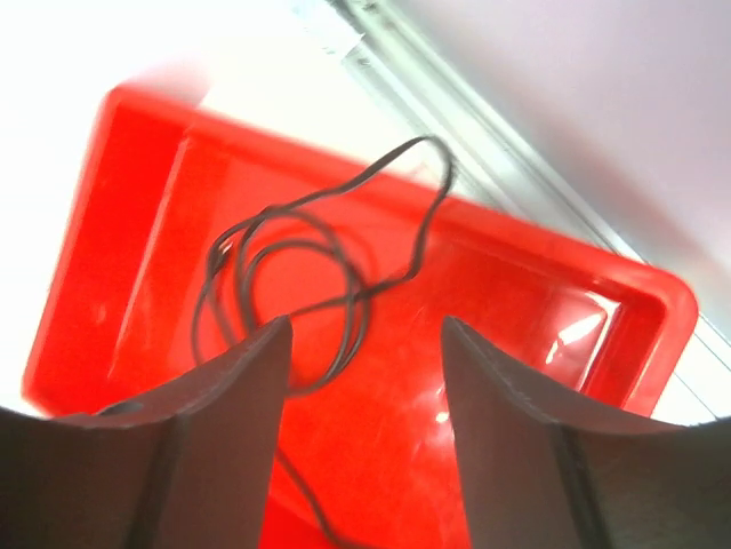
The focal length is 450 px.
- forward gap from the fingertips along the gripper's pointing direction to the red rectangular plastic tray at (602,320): 77 mm
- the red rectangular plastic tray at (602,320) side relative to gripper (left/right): right
